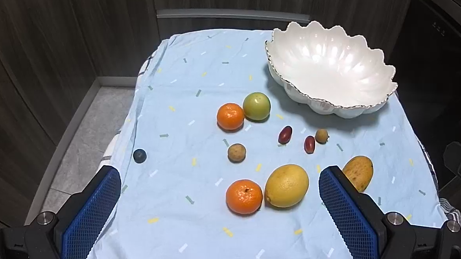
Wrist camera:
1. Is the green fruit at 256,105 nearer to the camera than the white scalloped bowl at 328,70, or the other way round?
the green fruit
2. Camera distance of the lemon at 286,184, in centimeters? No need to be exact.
approximately 27 centimeters
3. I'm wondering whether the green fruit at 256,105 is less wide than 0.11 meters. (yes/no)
yes
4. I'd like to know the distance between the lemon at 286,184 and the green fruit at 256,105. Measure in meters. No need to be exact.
approximately 0.15 meters
